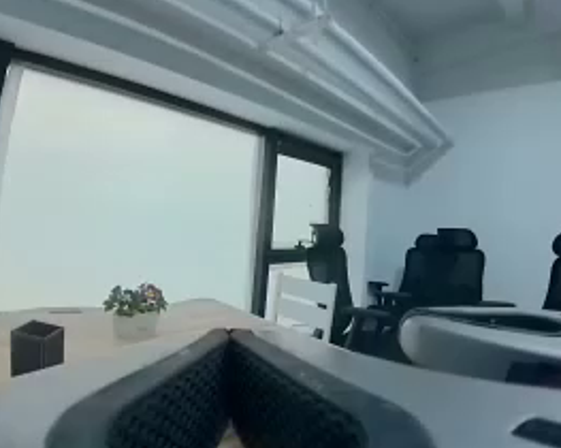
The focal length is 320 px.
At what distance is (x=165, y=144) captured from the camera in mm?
1635

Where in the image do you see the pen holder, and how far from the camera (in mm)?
[39, 346], 530 mm

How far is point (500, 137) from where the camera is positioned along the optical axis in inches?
111.46

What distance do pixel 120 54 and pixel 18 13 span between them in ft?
1.441

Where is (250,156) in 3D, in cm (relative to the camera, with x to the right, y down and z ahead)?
(-19.5, -45.3, 212.6)

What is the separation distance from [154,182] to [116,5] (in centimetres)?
90.3

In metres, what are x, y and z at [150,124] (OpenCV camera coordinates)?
(-0.688, -0.526, 1.557)

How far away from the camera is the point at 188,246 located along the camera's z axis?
5.930 feet

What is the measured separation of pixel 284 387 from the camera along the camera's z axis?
8.6cm

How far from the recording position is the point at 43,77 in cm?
111.0

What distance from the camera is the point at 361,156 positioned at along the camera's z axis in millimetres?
2738

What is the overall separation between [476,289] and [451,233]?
1.500ft

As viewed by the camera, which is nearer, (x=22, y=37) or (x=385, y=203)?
(x=22, y=37)

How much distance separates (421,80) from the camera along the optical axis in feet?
10.831

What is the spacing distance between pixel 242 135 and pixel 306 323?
48.27 inches

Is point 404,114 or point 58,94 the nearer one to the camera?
point 58,94

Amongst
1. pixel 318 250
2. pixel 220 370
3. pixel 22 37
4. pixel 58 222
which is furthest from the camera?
pixel 318 250

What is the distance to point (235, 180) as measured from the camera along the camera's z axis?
6.690ft
